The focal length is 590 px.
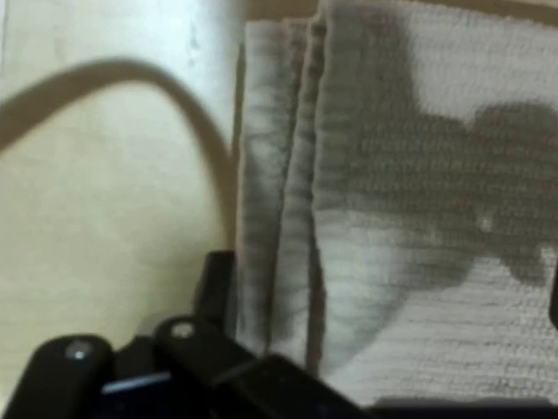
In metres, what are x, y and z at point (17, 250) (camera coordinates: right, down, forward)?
(-0.070, 0.011, 0.158)

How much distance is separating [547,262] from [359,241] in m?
0.060

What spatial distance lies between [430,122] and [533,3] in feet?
0.223

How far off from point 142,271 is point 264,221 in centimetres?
3.7

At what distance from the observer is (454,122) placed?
17.6 centimetres

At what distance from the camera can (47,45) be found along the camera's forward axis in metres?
0.166

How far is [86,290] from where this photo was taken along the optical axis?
0.160 m

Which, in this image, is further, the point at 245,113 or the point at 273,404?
the point at 245,113

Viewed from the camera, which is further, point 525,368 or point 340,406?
point 525,368

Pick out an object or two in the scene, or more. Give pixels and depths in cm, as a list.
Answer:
- towel (492, 185): 17.7 cm

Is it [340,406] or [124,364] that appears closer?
[340,406]

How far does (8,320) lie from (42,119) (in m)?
0.055

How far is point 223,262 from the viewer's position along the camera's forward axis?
0.485 ft

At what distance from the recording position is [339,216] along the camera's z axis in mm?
171

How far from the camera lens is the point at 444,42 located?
0.173 m

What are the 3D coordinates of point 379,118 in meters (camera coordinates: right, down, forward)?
(0.030, -0.027, 0.172)

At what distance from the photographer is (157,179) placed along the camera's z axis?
0.168 meters

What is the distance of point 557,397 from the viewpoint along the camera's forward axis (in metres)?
0.178
